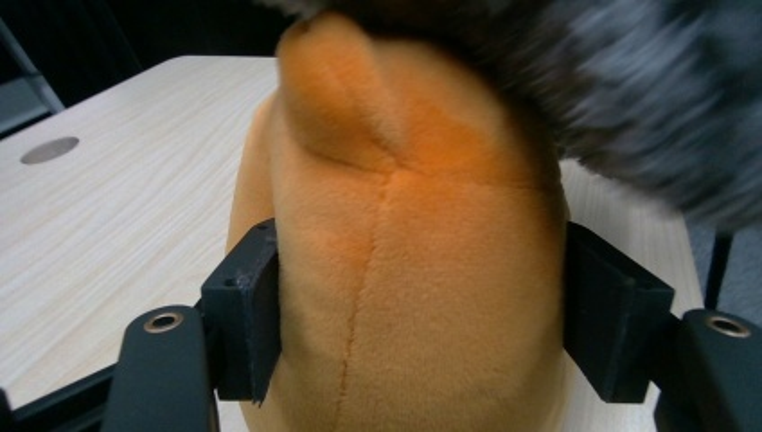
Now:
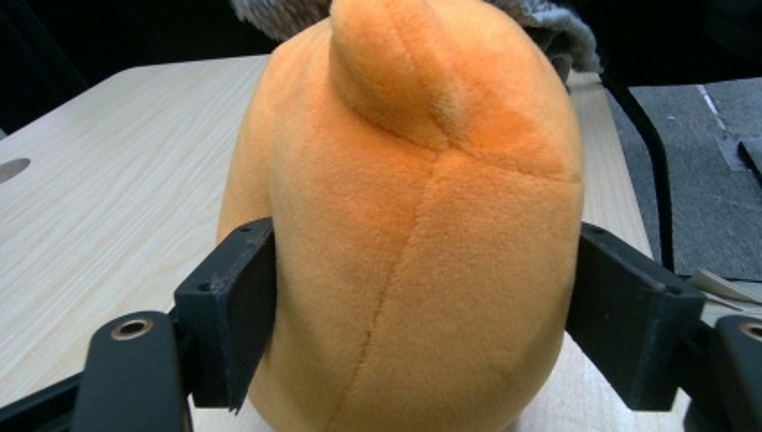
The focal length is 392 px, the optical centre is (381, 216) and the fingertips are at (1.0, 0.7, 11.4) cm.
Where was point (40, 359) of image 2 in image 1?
[65, 353]
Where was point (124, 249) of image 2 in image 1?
[159, 247]
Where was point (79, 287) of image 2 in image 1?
[111, 281]
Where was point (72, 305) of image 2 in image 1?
[102, 299]
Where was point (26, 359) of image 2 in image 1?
[51, 352]
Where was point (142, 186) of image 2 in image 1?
[183, 181]
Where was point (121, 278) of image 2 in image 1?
[152, 277]
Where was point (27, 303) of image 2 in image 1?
[60, 291]
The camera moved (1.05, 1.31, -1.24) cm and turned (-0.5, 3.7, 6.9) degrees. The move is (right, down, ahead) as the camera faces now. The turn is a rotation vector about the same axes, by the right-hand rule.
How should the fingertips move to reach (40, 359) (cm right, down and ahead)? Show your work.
Match in image 1: (65, 353)
Lens distortion: small
Corrected for the turn = (65, 353) rotated by (0.5, -3.7, -6.9) degrees = (42, 397)
Parallax in y = 397 - 359 = 38 px
Pixels from centre = 397 - 216 = 181 px
Depth = (focal length × move down - pixels from centre × move ahead) / parallax = (392 × 1.31 - 181 × (-1.24)) / 38 = (513.52 - (-224.44)) / 38 = 737.96 / 38 = 19.4 cm
Right of the camera ≈ -17.1 cm
Down from the camera ≈ 7.1 cm
From the fingertips = (right, down, depth) - fingertips = (-17.1, 7.1, 19.4) - (1.0, 0.7, 11.4) = (-18.1, 6.4, 8.0) cm
Between the fingers? no
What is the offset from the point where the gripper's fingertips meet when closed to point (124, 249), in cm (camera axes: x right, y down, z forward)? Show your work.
Match in image 1: (159, 247)
Lens distortion: small
Corrected for the turn = (159, 247) rotated by (0.5, -3.7, -6.9) degrees = (130, 274)
Parallax in y = 274 - 249 = 25 px
Pixels from centre = 274 - 216 = 58 px
Depth = (focal length × move down - pixels from centre × move ahead) / parallax = (392 × 1.31 - 58 × (-1.24)) / 25 = (513.52 - (-71.92)) / 25 = 585.44 / 25 = 23.4 cm
Right of the camera ≈ -15.5 cm
Down from the camera ≈ 2.0 cm
From the fingertips = (right, down, depth) - fingertips = (-15.5, 2.0, 23.4) - (1.0, 0.7, 11.4) = (-16.5, 1.3, 12.0) cm
Between the fingers? no
